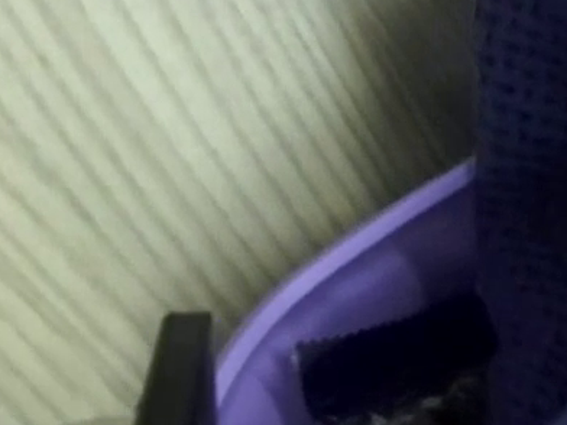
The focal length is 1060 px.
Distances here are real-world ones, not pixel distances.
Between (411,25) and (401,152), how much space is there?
2.8cm

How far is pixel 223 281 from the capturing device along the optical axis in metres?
0.222

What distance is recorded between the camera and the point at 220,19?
21.8 centimetres

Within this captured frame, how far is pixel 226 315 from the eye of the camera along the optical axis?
8.78 inches

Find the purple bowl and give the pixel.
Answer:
(362, 265)

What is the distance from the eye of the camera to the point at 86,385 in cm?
21.4

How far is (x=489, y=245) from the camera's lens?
20.9cm

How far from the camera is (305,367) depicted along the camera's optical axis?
215 millimetres

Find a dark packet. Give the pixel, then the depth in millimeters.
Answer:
[385,415], 215 millimeters

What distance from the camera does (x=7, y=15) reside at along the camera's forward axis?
0.205m

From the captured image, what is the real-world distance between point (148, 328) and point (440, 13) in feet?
0.308

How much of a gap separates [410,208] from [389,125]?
0.118 ft

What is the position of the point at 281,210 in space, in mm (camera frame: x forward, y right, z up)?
(226, 0, 0)

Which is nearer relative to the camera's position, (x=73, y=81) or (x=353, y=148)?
(x=73, y=81)

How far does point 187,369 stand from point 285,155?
0.310ft

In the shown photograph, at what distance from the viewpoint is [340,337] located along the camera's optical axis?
217 mm

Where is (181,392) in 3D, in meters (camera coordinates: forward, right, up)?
(0.131, -0.013, -0.022)

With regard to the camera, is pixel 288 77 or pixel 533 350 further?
pixel 288 77
